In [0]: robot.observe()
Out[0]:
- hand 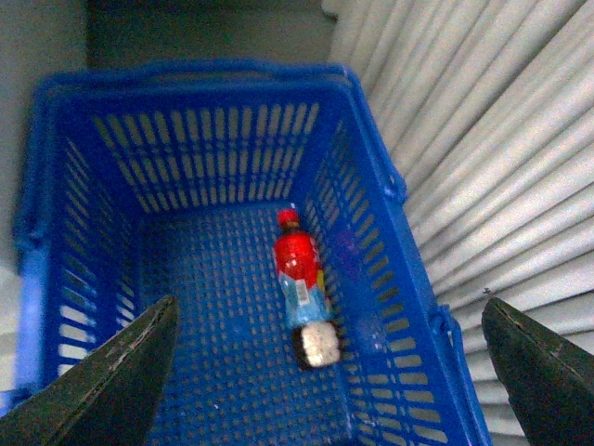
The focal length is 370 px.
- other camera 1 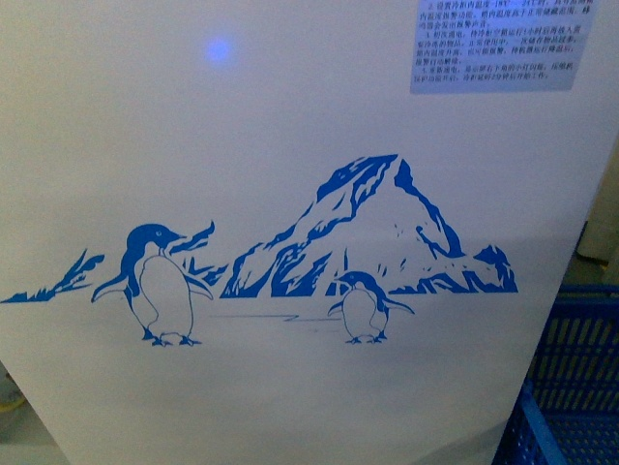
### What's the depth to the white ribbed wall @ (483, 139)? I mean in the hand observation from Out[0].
approx. 370 millimeters

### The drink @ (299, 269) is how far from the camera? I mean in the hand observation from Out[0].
approx. 528 millimeters

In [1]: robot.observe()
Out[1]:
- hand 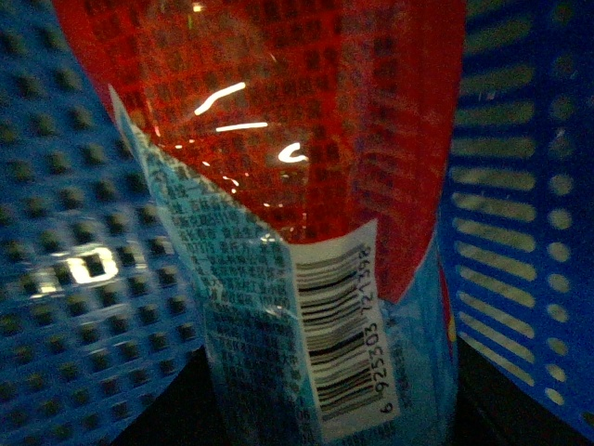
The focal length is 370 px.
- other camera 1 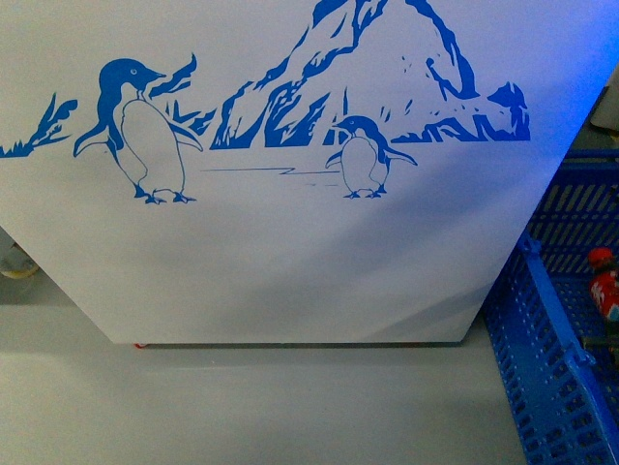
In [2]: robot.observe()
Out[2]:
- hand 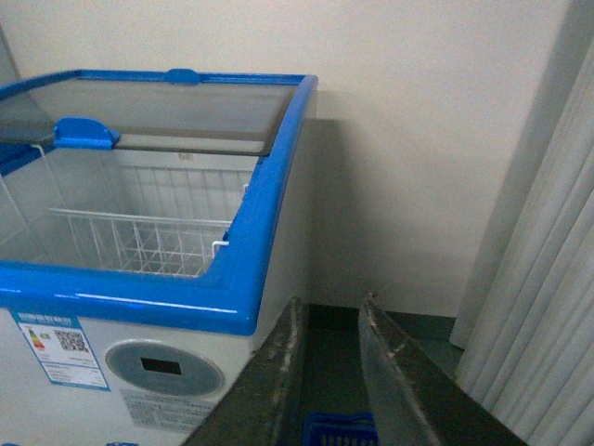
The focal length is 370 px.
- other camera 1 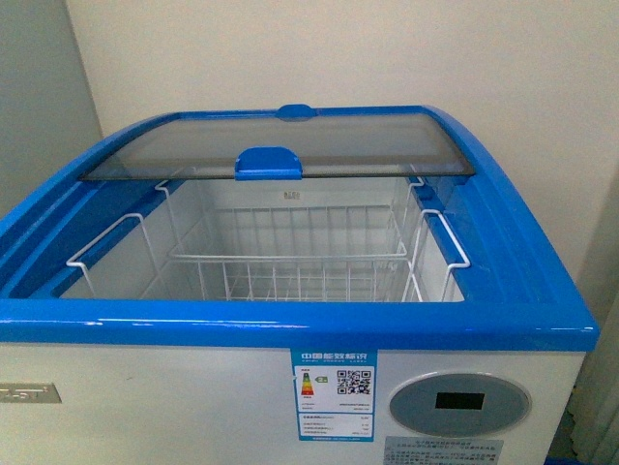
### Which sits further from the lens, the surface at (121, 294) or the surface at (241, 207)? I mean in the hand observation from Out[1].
the surface at (121, 294)

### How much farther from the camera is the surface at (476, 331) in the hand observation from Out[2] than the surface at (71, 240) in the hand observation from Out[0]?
561 millimeters

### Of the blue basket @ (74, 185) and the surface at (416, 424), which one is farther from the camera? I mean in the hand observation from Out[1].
the blue basket @ (74, 185)

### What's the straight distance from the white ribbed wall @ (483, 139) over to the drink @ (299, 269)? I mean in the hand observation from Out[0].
approx. 285 millimeters

